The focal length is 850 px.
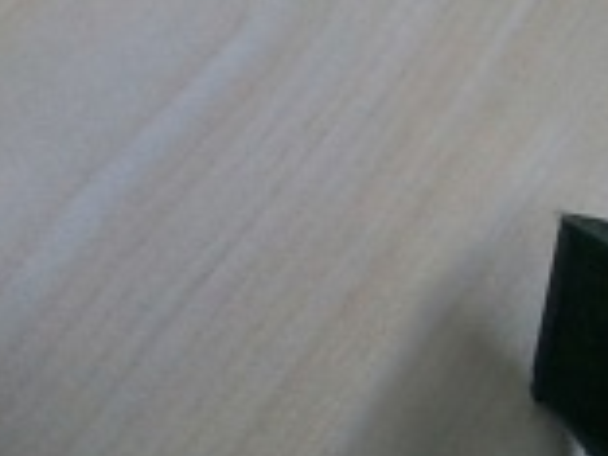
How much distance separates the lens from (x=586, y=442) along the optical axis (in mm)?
96

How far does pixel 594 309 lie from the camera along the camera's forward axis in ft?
0.291

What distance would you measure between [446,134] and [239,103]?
28mm

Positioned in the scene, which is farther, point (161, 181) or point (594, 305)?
point (161, 181)

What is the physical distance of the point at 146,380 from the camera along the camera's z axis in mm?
101

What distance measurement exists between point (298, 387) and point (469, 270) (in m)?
0.027

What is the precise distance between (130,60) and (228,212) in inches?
1.05

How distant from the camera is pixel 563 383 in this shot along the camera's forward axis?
0.325 feet

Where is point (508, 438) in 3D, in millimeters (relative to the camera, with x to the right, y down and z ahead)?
(23, 25, 107)

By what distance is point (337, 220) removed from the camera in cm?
11.3

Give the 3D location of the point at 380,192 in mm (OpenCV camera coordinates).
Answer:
(9, -5, 116)

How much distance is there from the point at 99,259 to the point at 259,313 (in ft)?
0.070

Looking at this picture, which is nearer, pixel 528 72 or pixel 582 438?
pixel 582 438

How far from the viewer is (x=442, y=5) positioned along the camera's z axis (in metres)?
0.129

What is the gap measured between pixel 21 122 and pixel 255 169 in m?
0.032

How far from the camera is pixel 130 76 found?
11.6 centimetres

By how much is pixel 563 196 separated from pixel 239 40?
48mm

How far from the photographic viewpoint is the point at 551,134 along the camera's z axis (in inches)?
4.87

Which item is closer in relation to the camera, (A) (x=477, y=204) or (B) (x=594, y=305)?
(B) (x=594, y=305)

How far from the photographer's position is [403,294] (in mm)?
111

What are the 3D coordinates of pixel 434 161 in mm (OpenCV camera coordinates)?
(17, -9, 119)
